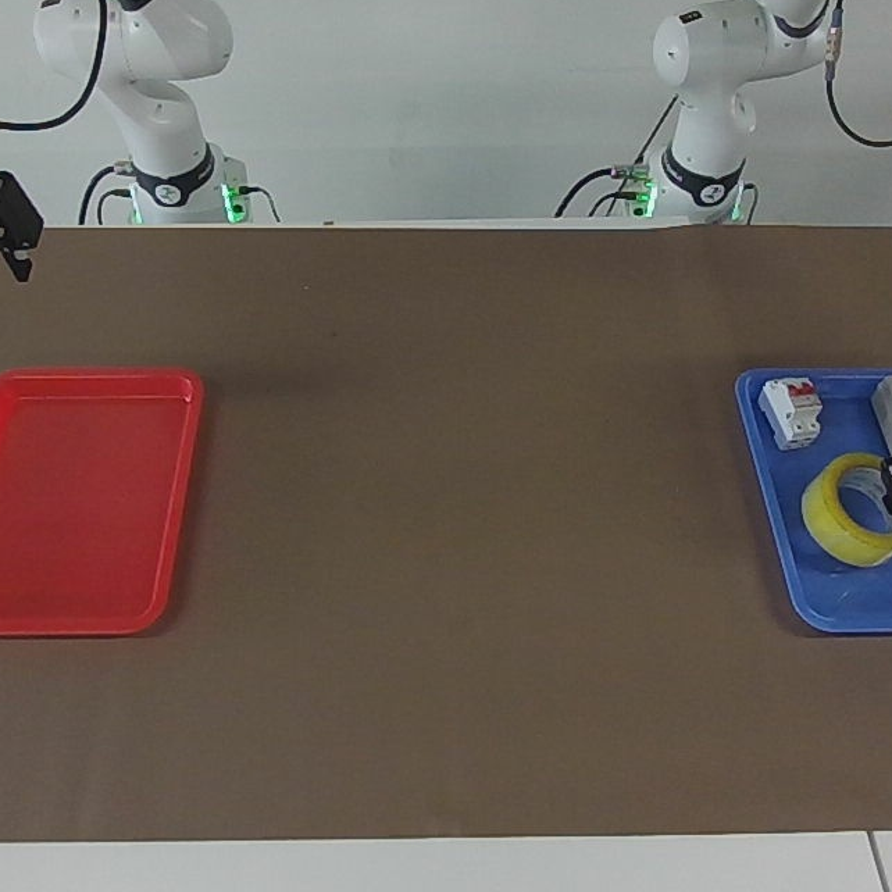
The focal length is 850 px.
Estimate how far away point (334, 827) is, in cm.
78.8
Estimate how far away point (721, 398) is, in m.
1.074
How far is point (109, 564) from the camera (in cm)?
92.8
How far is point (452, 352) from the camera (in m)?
1.118
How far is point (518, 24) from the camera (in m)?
1.667
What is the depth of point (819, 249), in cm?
123.2
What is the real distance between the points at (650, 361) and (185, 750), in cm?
70.8
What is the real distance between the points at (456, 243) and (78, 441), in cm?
57.4
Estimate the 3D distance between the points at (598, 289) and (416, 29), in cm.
79.0
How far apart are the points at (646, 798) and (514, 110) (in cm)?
143.0
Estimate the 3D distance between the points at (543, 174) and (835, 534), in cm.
126.8
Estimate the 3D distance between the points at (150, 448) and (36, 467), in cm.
13.0
